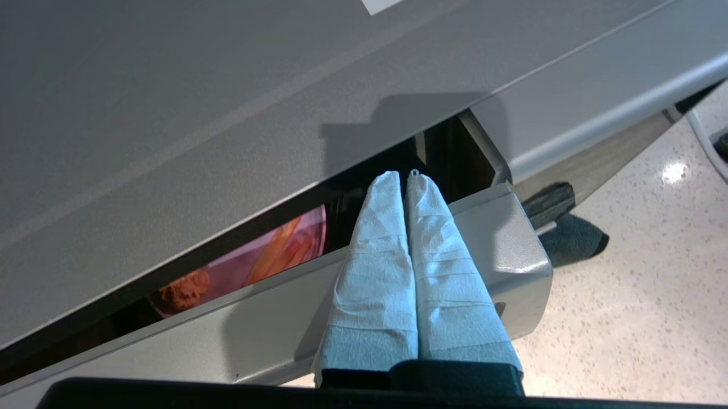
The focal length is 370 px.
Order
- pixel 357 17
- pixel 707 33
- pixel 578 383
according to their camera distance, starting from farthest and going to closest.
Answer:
pixel 578 383 → pixel 357 17 → pixel 707 33

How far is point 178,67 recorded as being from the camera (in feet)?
0.50

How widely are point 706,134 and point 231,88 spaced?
0.44 m

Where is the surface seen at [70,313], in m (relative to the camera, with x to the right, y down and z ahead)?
(-0.105, 0.039, 0.130)

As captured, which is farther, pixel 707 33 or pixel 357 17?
pixel 357 17

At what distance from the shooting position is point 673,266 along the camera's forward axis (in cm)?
33.4

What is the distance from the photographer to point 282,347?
0.369 ft

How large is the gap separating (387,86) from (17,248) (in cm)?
15.8

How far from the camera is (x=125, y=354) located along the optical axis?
0.405 ft

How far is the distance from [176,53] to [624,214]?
1.302ft

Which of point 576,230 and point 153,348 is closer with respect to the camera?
point 153,348

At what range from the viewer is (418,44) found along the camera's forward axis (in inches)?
4.90

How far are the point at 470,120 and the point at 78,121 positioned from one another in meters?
0.16

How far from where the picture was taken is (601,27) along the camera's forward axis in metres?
0.11

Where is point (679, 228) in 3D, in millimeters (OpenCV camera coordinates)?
(298, 23, 341)

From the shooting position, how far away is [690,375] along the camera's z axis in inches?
12.23

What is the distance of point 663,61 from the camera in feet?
0.34

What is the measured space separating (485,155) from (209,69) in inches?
4.47

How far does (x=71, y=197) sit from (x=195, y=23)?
0.09 meters

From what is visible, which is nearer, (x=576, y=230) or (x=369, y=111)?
(x=369, y=111)

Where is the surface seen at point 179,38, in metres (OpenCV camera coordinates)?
(-0.080, -0.072, 0.158)

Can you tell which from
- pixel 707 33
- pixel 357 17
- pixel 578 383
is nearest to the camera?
pixel 707 33

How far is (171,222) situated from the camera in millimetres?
129
